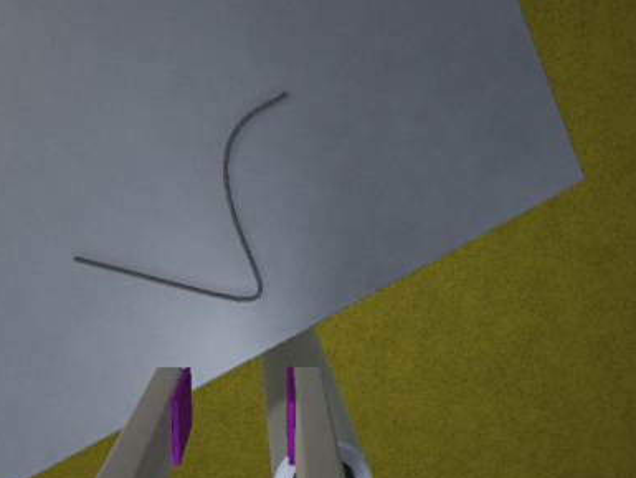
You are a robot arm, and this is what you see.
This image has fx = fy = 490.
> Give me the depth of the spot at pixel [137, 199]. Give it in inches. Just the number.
15.1
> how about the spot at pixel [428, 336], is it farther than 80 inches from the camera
No
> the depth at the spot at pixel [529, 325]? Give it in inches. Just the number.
56.7
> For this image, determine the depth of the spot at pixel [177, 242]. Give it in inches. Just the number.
15.6
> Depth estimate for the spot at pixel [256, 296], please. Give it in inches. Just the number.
16.2
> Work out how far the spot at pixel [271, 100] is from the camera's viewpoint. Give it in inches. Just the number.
15.0
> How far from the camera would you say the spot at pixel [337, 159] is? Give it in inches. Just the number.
15.8
